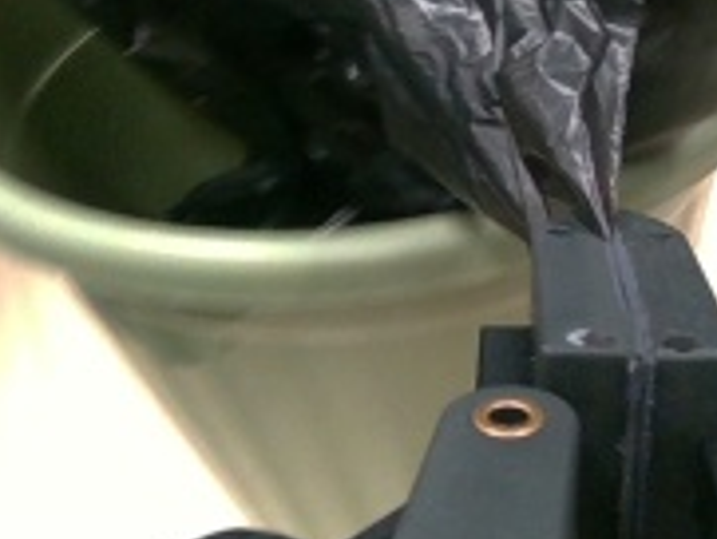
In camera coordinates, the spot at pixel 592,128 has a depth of 4.3 inches.
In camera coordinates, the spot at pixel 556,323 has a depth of 3.2 inches.
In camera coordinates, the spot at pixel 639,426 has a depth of 3.0 inches.
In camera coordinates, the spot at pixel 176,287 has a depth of 6.3 inches.
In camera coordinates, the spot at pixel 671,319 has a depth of 3.2 inches.
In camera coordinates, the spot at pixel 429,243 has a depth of 5.6 inches.
